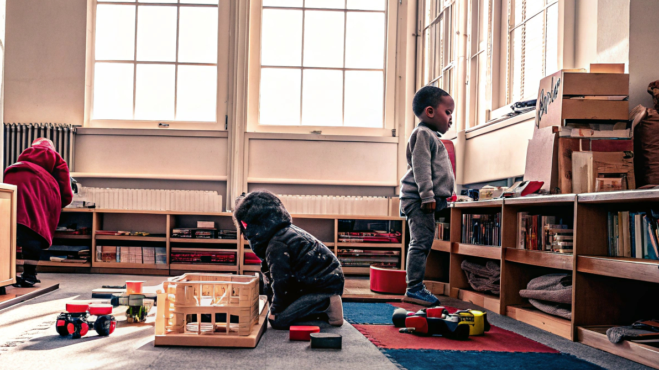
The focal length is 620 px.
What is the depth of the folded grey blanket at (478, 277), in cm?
392.8
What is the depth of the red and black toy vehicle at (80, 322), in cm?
263.1
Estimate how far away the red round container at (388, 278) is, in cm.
427.7
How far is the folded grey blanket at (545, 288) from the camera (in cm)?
306.4
